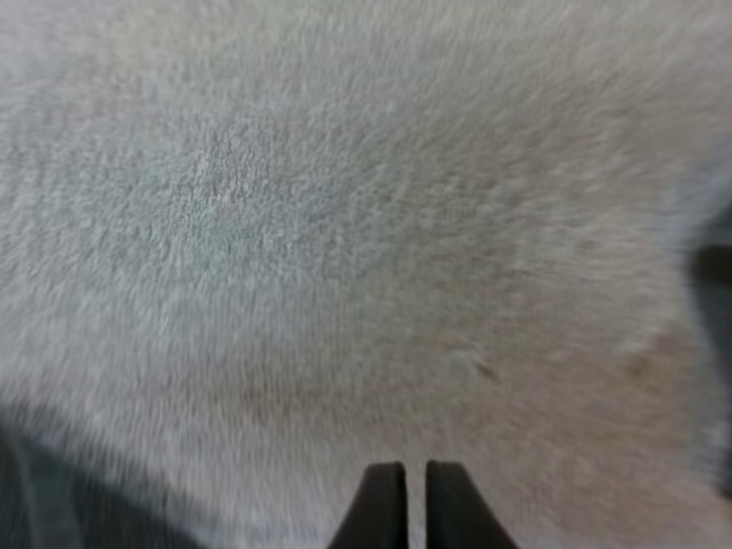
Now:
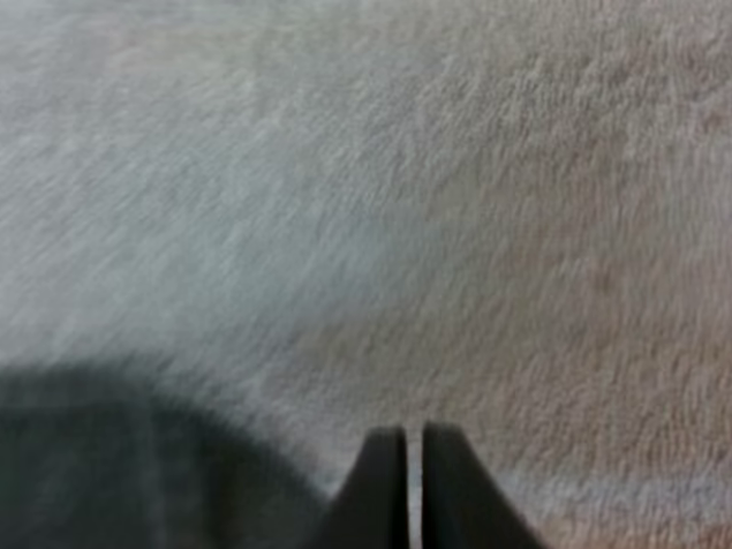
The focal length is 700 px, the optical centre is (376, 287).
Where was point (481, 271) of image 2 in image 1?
[388, 350]
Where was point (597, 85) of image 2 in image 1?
[499, 205]
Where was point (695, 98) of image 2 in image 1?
[573, 224]
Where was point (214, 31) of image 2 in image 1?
[180, 112]
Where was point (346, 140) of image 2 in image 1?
[286, 223]
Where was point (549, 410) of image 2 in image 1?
hidden
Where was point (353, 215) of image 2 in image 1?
[285, 289]
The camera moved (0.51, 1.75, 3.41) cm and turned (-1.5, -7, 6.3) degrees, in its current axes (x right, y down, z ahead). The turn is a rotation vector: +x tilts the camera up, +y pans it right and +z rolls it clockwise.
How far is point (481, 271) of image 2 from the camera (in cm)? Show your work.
Same point in image 1: (388, 350)
Lens distortion: small
With the camera's turn undone = (388, 350) rotated by (1.5, 7, -6.3) degrees = (480, 326)
Parallax in y = 326 - 271 = 55 px
Pixels from centre = 326 - 287 = 39 px
Depth = (focal length * move down - pixels from centre * move ahead) / parallax = (700 * 1.75 - 39 * 3.41) / 55 = (1225 - 132.99) / 55 = 1092.01 / 55 = 19.9 cm
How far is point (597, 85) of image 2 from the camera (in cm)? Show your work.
Same point in image 1: (499, 205)
Lens distortion: small
With the camera's turn undone = (499, 205) rotated by (1.5, 7, -6.3) degrees = (579, 165)
Parallax in y = 165 - 85 = 80 px
Pixels from centre = 165 - 287 = -122 px
Depth = (focal length * move down - pixels from centre * move ahead) / parallax = (700 * 1.75 - (-122) * 3.41) / 80 = (1225 - (-416.02)) / 80 = 1641.02 / 80 = 20.5 cm
